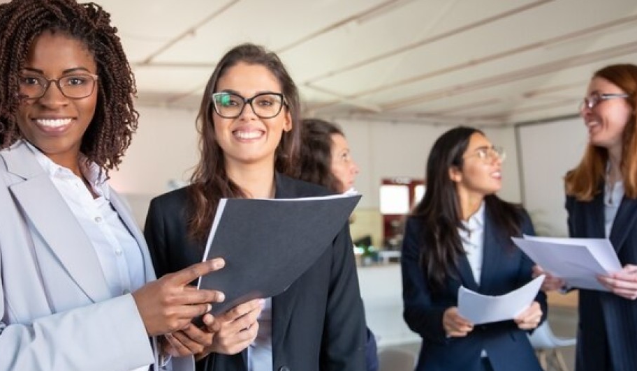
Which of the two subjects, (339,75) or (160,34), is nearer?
(160,34)

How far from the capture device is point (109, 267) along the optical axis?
1181mm

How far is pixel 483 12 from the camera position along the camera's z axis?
815cm

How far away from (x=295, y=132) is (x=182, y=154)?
10423 mm

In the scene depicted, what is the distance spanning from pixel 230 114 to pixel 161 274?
1.56 feet

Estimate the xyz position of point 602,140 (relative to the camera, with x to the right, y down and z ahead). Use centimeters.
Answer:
(107, -17, 234)

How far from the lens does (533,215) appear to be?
1562cm

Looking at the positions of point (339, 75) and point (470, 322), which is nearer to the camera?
point (470, 322)

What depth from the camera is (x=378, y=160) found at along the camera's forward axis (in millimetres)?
14459

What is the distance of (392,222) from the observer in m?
14.5

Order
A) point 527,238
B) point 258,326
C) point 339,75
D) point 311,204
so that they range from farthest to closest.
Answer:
point 339,75 → point 527,238 → point 258,326 → point 311,204

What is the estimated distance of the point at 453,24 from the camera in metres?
8.61

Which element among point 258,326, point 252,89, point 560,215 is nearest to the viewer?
point 258,326

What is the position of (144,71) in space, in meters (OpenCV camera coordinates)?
(-2.83, -1.85, 9.66)

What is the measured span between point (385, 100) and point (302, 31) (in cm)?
474

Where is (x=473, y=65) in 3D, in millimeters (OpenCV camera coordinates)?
(2636, -2039, 10437)

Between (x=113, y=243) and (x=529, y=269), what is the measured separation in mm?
1795

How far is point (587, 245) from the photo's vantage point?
1952mm

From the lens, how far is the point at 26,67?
1.12m

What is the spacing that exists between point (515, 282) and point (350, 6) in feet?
19.6

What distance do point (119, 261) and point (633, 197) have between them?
1.81m

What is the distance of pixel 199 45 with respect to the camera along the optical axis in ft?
27.9
